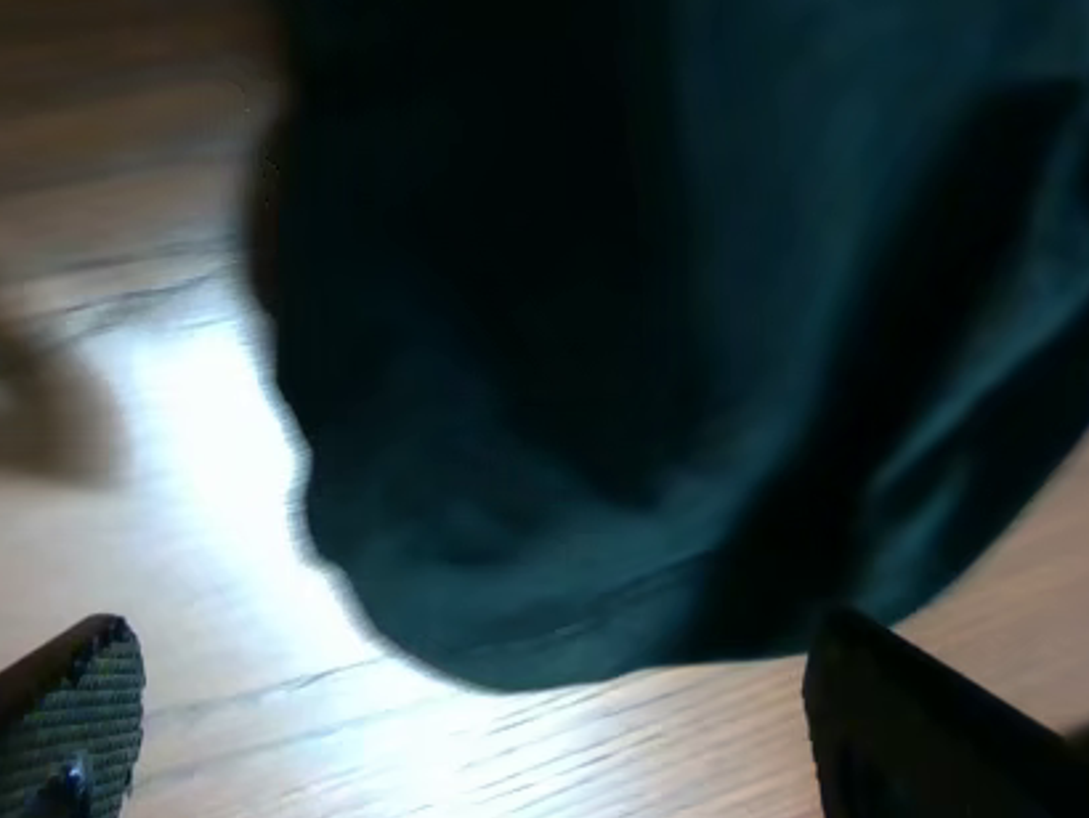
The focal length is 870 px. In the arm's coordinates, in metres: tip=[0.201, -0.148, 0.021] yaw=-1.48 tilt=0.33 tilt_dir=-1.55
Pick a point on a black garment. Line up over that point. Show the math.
Black garment: pixel (771, 150)
Where the gripper would land: (418, 585)
Offset right in the picture ≈ 0.052 m
Offset up in the picture ≈ 0.045 m
Picture right, in the arm's axes = (cos(yaw), sin(yaw)) = (cos(-1.48), sin(-1.48)) = (0.091, -0.996)
Picture up, in the arm's axes = (-sin(yaw), cos(yaw)) = (0.996, 0.091)
Move = offset right × picture right + offset up × picture up = 0.052 × (0.091, -0.996) + 0.045 × (0.996, 0.091) = (0.050, -0.048) m
Target = tip + move = (0.201, -0.148) + (0.050, -0.048) = (0.251, -0.196) m
Distance to move = √(0.050² + (-0.048)²) = 0.069 m
Lined up before moving (within 0.02 m)? 0.069 ≥ 0.02, so no
